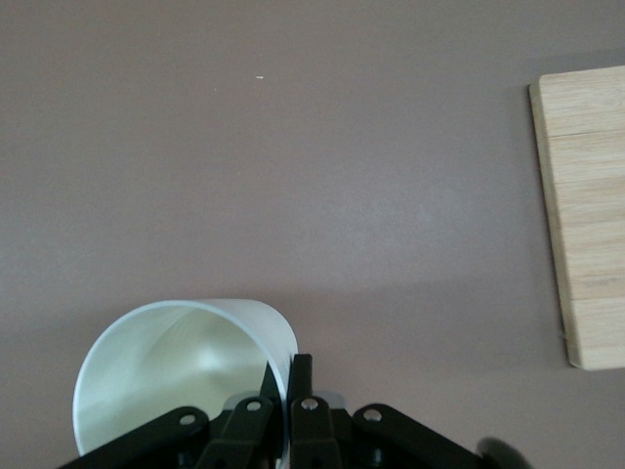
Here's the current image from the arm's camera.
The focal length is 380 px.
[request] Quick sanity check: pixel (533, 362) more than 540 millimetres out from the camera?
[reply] No
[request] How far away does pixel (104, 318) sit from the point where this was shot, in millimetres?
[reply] 310 millimetres.
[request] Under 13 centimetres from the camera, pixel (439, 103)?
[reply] No
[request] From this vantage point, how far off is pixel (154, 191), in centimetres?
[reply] It's roughly 31.6 centimetres from the lens.
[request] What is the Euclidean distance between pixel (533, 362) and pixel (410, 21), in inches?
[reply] roughly 12.0 inches
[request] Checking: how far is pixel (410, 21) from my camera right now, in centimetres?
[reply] That's 32.5 centimetres.
